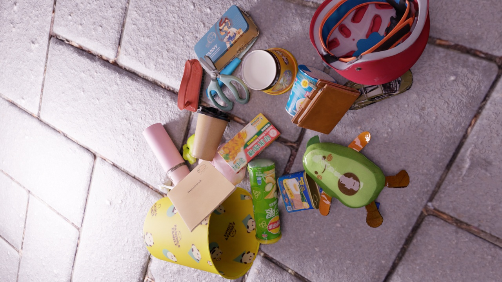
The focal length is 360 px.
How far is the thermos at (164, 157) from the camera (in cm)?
109.8
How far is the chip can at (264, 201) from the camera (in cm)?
94.2
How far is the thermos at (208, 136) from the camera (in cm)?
98.1
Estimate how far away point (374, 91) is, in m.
0.785
